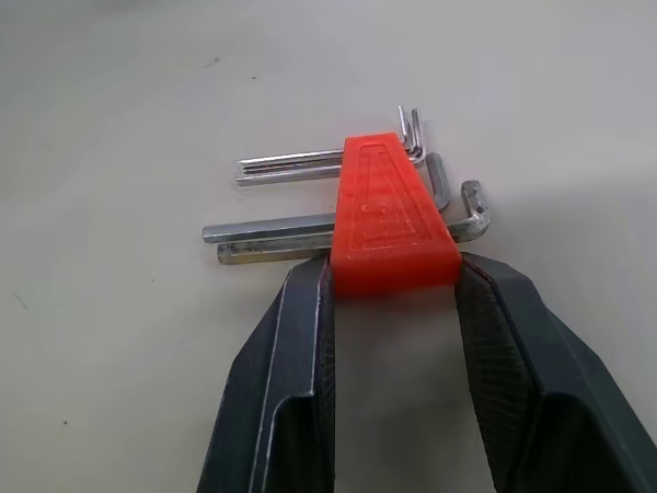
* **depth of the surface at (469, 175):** 12.1 centimeters
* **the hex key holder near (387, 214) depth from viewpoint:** 9.7 centimeters
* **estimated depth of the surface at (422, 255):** 8.8 centimeters
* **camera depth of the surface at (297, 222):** 11.3 centimeters
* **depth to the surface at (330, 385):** 7.4 centimeters
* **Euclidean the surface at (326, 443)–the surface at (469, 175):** 8.4 centimeters
